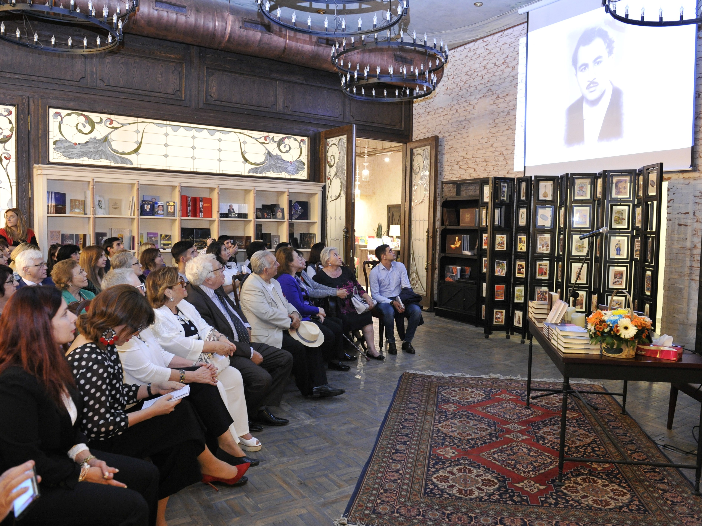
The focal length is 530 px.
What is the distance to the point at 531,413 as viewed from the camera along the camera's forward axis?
15.2 ft

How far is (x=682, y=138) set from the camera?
22.9ft

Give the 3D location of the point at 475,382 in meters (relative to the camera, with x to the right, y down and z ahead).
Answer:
(1.30, 1.26, 5.58)

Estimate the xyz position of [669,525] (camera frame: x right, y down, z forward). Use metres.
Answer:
(1.74, 1.44, 2.90)

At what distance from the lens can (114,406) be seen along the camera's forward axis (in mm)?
2536

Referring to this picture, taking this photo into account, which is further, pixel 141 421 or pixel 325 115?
pixel 325 115

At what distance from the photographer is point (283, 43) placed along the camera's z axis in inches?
331

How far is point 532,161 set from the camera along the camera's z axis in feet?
28.7

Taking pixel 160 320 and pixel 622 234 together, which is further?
pixel 622 234

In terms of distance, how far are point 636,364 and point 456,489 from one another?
1373 millimetres

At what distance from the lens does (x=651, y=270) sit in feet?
21.2

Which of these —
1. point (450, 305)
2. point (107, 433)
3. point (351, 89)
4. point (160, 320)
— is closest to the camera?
point (107, 433)

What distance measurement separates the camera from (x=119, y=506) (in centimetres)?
204

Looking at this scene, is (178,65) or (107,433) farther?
(178,65)

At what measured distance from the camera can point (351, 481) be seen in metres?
3.38

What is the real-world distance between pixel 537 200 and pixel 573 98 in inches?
70.2

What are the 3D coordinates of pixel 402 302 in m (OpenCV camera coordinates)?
(0.69, 0.53, 7.18)

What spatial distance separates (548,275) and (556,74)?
10.6ft

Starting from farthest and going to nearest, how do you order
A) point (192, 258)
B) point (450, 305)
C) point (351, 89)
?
point (450, 305), point (351, 89), point (192, 258)

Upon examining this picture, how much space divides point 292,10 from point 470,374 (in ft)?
20.0

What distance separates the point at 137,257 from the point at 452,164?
590 centimetres

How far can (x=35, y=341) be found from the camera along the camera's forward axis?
6.41 ft

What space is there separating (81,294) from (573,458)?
4112mm
